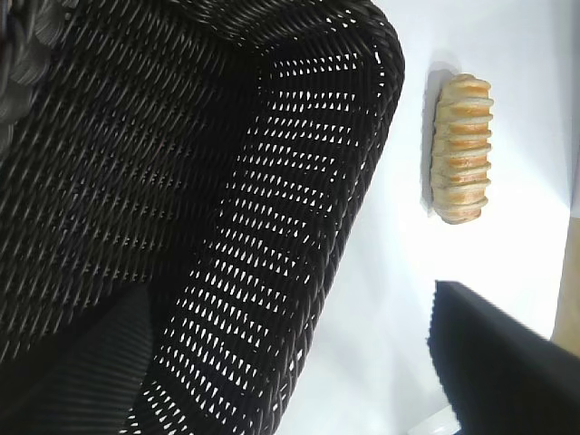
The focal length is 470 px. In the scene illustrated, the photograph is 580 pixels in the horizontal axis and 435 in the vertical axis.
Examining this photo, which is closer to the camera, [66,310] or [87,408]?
[87,408]

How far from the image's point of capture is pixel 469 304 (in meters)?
0.11

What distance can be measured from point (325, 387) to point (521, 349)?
346 mm

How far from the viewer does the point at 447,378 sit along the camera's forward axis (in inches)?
4.50

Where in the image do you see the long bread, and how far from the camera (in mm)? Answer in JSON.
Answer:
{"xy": [461, 149], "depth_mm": 395}

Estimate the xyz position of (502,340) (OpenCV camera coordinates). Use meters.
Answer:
(0.040, 0.026, 0.092)

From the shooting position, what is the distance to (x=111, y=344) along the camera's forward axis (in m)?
0.10

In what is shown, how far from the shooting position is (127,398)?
10.8 centimetres

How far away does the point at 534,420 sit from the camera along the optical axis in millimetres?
80

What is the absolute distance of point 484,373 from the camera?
0.10m

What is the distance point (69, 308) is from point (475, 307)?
22.0cm

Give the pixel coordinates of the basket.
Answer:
[181,208]

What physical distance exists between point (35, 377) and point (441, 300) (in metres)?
0.09

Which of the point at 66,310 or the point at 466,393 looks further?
the point at 66,310

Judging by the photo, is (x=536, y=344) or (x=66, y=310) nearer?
(x=536, y=344)

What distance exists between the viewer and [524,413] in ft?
0.27

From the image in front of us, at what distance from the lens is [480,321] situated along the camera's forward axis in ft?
0.33

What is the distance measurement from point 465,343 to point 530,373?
2.4 centimetres

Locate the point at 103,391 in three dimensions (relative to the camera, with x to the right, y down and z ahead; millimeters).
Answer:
(-38, 37, 94)
